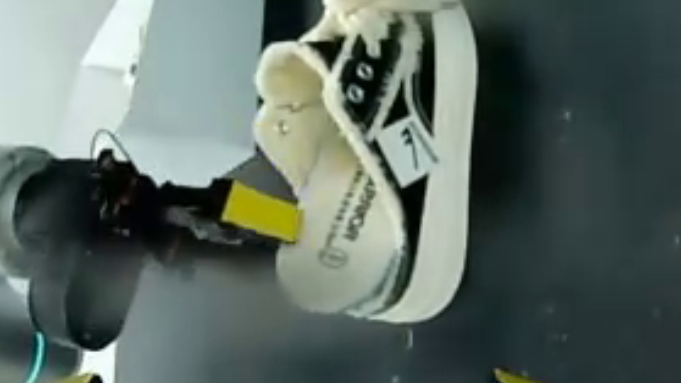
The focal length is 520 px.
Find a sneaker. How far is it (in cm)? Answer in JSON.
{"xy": [362, 125], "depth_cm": 27.3}
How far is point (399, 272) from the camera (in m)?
0.273
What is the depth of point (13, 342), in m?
0.350
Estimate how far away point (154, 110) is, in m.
0.468
